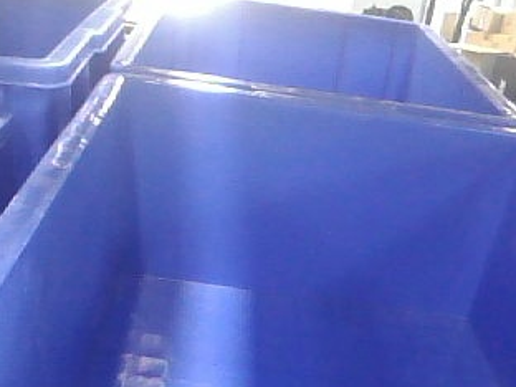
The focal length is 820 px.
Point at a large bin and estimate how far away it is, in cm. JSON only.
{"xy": [260, 270], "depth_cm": 69.2}
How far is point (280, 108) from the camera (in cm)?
63.6
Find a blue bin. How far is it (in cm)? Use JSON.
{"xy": [260, 43], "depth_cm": 104.0}
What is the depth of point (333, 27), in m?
1.032
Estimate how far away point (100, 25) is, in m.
0.686
